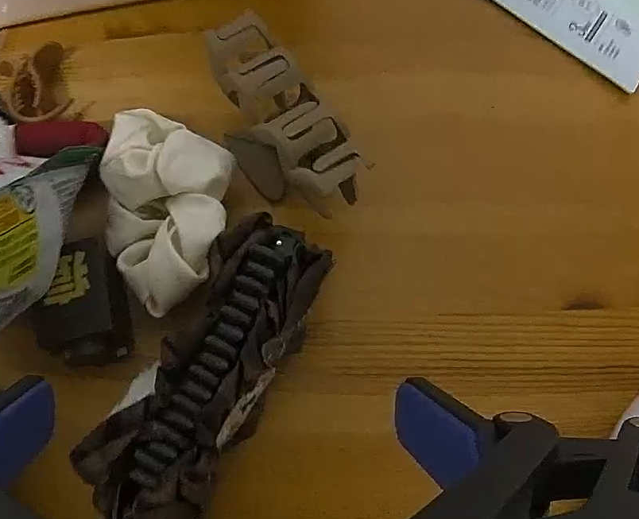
Question: Out of the surface at x=558, y=182 and the surface at x=250, y=424, which is closer in? Reply in plain English.
Answer: Of the surface at x=558, y=182 and the surface at x=250, y=424, nearest the camera position is the surface at x=250, y=424.

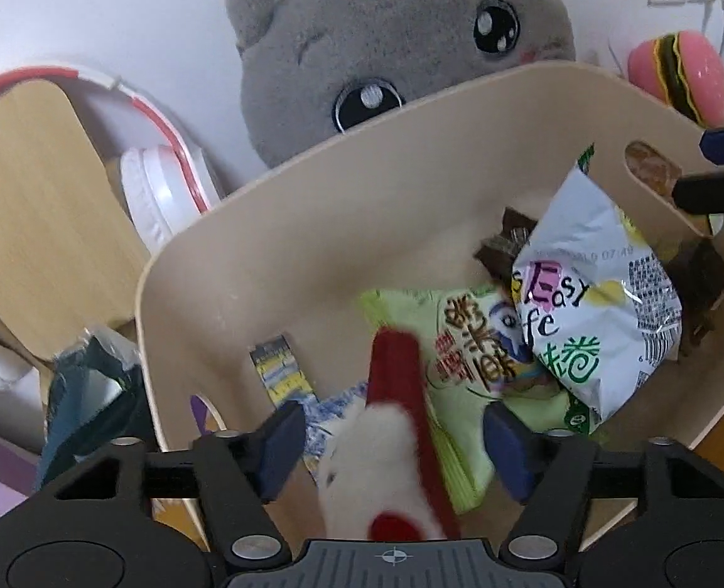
Question: Out of the surface at x=256, y=411 and the surface at x=355, y=139, which is closer in? Reply in plain English.
Answer: Of the surface at x=256, y=411 and the surface at x=355, y=139, nearest the camera position is the surface at x=355, y=139.

